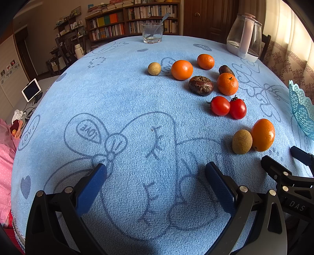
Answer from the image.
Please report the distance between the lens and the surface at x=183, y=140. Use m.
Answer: Approximately 0.128 m.
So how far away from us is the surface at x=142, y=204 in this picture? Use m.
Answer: The camera is 0.089 m from the surface at x=142, y=204.
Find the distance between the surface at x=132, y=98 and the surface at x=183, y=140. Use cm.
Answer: ~9.5 cm
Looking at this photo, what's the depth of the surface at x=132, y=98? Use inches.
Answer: That's 6.7 in.
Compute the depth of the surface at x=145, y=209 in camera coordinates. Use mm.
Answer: The camera is 86 mm from the surface at x=145, y=209.
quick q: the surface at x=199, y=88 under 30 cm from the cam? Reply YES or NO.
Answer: YES
